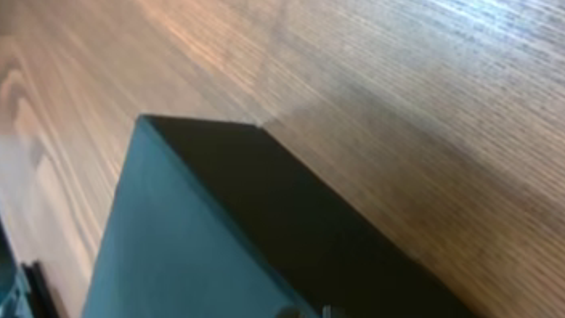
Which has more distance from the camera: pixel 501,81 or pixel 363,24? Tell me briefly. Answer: Pixel 363,24, I'd say.
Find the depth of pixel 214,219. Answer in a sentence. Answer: The depth is 22.3 cm.
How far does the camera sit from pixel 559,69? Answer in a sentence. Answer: The depth is 19.2 cm.
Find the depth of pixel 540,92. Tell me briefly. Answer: Looks like 19.7 cm.
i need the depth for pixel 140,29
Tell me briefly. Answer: Approximately 44.1 cm.
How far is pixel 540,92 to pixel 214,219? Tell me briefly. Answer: Just about 14.2 cm.
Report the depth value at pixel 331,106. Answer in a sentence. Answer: The camera is 27.9 cm from pixel 331,106.
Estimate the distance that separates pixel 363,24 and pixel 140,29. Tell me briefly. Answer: Approximately 24.3 cm.
